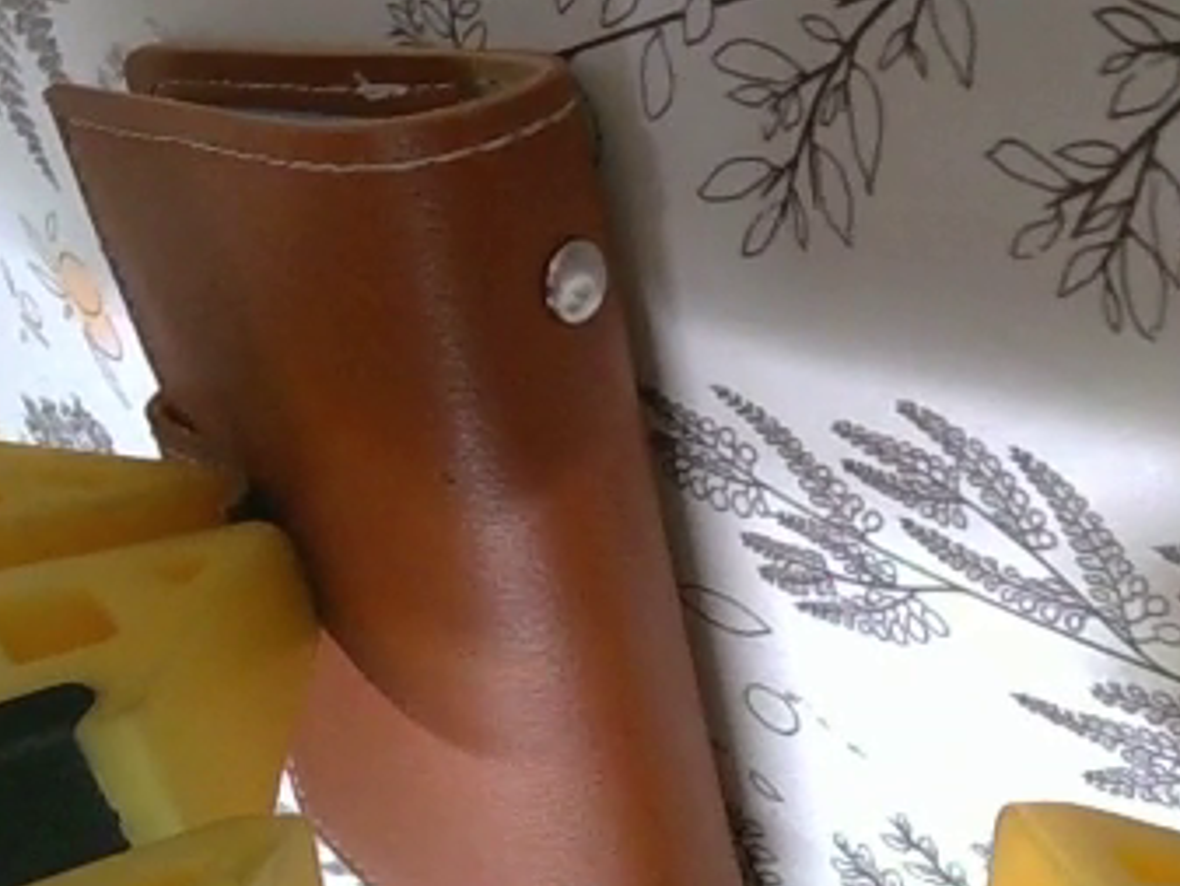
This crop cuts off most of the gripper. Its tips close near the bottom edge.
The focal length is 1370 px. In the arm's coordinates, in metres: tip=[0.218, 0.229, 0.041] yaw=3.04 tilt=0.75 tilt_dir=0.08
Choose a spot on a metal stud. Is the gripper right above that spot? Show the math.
Metal stud: pixel (579, 264)
Spot straight below the gripper: (915, 622)
Error right in the image ≈ -0.027 m
Error up in the image ≈ 0.028 m
Image right, in the arm's axes = (cos(yaw), sin(yaw)) = (cos(3.04), sin(3.04)) = (-0.995, 0.101)
Image up, in the arm's axes = (-sin(yaw), cos(yaw)) = (-0.101, -0.995)
Move = error right * image right + error up * image up = -0.027 * (-0.995, 0.101) + 0.028 * (-0.101, -0.995) = (0.024, -0.031) m
New position = tip + move = (0.218, 0.229) + (0.024, -0.031) = (0.242, 0.198) m
Length of the move = sqrt(0.024^2 + (-0.031)^2) = 0.039 m
Lined up (within 0.02 m)? 0.039 >= 0.02, so no
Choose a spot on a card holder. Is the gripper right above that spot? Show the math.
Card holder: pixel (355, 243)
Spot straight below the gripper: (915, 622)
Error right in the image ≈ -0.039 m
Error up in the image ≈ 0.031 m
Image right, in the arm's axes = (cos(yaw), sin(yaw)) = (cos(3.04), sin(3.04)) = (-0.995, 0.101)
Image up, in the arm's axes = (-sin(yaw), cos(yaw)) = (-0.101, -0.995)
Move = error right * image right + error up * image up = -0.039 * (-0.995, 0.101) + 0.031 * (-0.101, -0.995) = (0.036, -0.035) m
New position = tip + move = (0.218, 0.229) + (0.036, -0.035) = (0.254, 0.194) m
Length of the move = sqrt(0.036^2 + (-0.035)^2) = 0.050 m
Lined up (within 0.02 m)? 0.050 >= 0.02, so no
